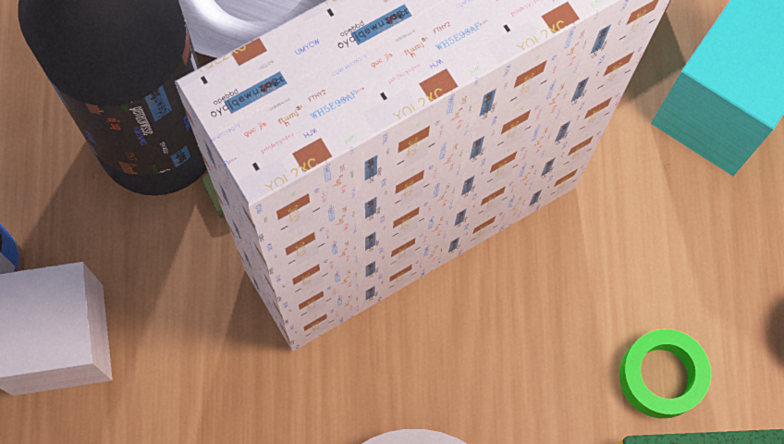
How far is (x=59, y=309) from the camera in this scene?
0.719 meters

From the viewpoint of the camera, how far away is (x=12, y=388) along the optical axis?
0.743m

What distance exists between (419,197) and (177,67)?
0.479 feet

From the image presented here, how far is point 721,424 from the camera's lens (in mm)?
766

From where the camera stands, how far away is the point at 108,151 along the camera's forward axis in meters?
0.728

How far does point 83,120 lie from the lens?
68.9cm

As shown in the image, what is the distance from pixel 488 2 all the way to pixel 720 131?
0.300 metres

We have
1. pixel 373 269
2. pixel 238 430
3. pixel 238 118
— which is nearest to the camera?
pixel 238 118

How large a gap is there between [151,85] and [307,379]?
8.34 inches

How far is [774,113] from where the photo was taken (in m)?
0.729

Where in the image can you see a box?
(401, 136)

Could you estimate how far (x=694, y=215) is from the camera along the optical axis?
0.801 meters

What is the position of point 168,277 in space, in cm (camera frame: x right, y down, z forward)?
(-13.4, 3.3, 78.5)

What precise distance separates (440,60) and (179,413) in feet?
1.118

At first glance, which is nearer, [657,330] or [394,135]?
[394,135]

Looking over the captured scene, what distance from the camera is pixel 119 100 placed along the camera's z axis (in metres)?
0.649

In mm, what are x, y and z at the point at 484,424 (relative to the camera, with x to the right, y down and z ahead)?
(54, 118, 763)

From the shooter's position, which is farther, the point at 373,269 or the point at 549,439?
the point at 549,439
